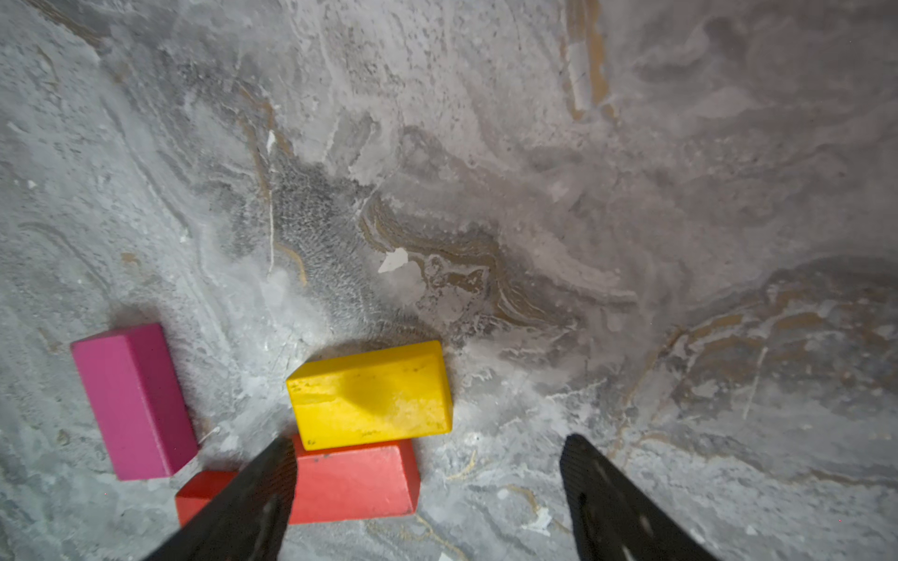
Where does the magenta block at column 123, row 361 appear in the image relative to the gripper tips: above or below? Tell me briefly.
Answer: The magenta block at column 123, row 361 appears above the gripper tips in the image.
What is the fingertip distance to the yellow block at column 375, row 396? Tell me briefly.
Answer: Around 2.9 cm to the yellow block at column 375, row 396.
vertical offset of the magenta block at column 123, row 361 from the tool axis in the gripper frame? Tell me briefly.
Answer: The magenta block at column 123, row 361 is 0.5 cm up.
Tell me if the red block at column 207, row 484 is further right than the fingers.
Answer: no
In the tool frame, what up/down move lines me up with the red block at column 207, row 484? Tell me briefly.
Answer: The gripper should go 5.0 cm down.
